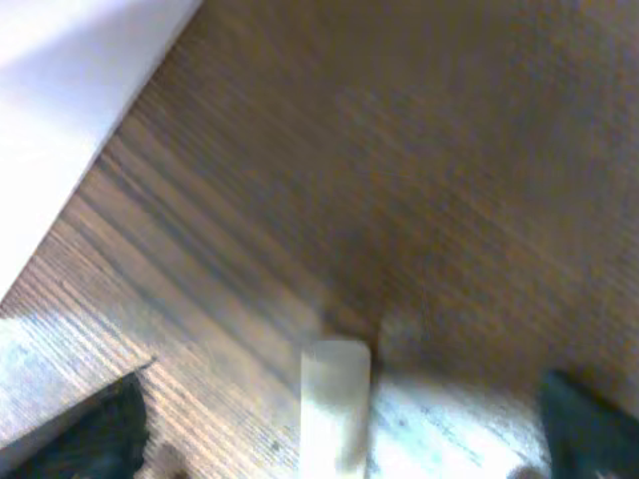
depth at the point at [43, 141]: 12.6 centimetres
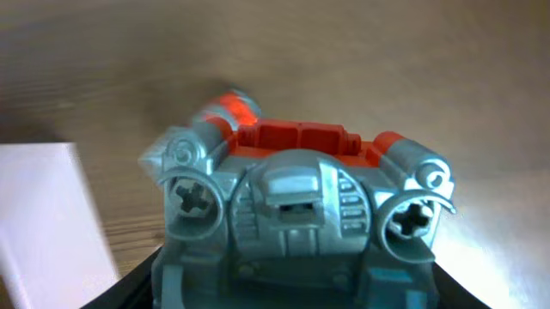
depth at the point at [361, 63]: 28.5 centimetres
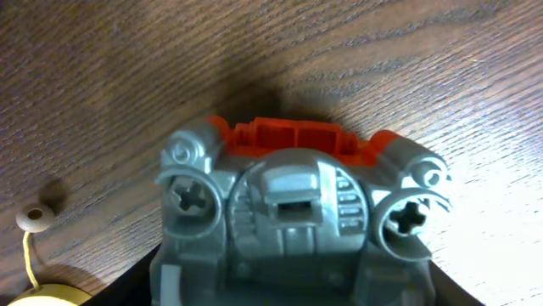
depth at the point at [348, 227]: 5.1 centimetres
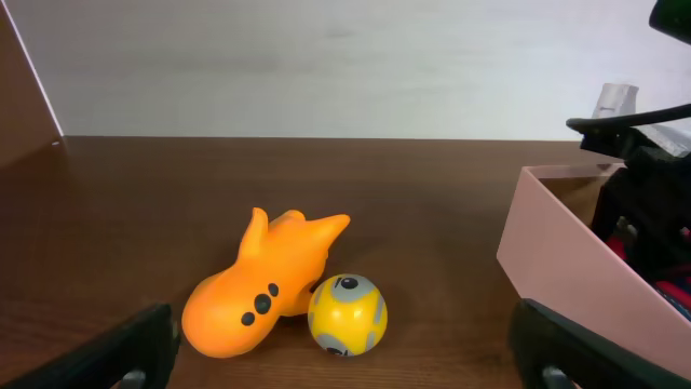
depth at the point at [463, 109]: 58.6 centimetres
